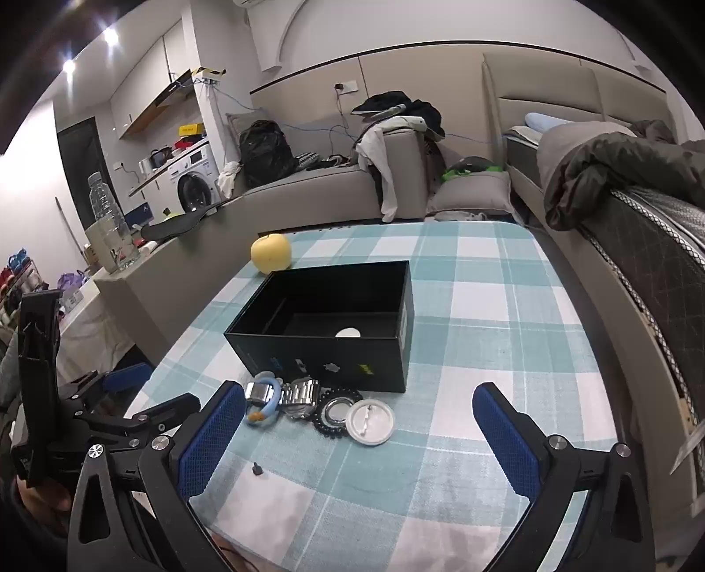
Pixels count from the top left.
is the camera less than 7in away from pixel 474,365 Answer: no
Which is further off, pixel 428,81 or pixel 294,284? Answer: pixel 428,81
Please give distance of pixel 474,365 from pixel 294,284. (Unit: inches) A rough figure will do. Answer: approximately 9in
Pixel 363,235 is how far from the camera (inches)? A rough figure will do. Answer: approximately 21in
